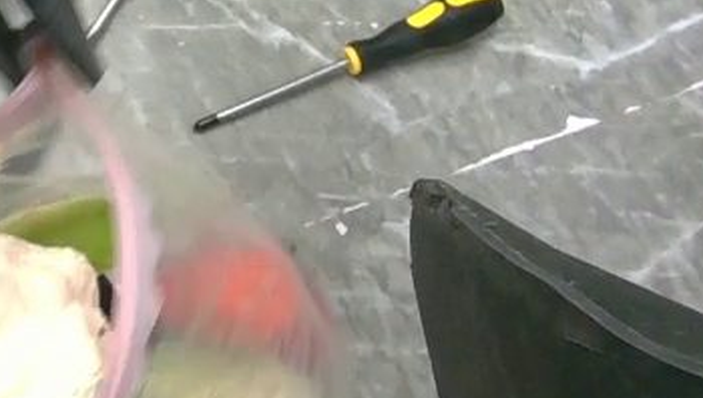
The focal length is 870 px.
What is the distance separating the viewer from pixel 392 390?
503 mm

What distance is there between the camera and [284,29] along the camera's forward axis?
20.68 inches

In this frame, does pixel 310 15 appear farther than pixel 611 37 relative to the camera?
No

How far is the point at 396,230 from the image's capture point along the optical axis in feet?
1.708

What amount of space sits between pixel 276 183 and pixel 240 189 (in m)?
0.021

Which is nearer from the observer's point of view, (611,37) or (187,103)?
(187,103)

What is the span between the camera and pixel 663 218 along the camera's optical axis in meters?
0.564

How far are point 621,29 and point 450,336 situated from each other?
0.492 meters

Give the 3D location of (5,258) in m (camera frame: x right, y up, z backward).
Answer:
(-0.122, -0.022, -0.296)

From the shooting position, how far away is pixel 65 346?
11.73 inches

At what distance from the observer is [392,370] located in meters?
0.505

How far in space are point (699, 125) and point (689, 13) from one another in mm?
75

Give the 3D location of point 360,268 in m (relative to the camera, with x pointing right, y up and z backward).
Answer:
(0.003, -0.038, -0.510)

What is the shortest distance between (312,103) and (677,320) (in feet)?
1.424

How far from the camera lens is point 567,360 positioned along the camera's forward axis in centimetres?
9.5

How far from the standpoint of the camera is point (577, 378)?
0.306 ft

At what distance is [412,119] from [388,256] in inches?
3.28

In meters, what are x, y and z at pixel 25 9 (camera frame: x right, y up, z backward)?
(-0.073, 0.042, -0.183)

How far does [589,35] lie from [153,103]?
27.8cm

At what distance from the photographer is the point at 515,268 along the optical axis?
0.108 m
